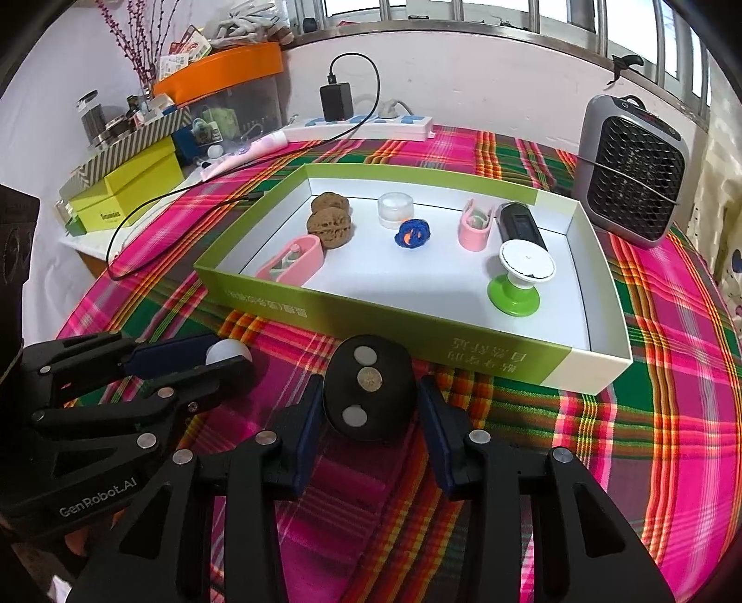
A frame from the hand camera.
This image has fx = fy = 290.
[request] open gripper how much for the blue-and-orange toy?
[reply] 0.022 metres
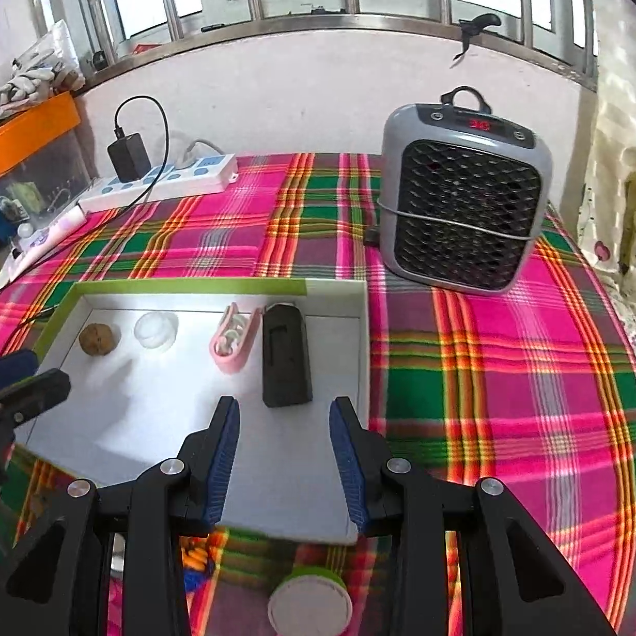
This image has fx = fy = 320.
[request] open gripper how much for the pink holder?
[reply] 0.024 metres
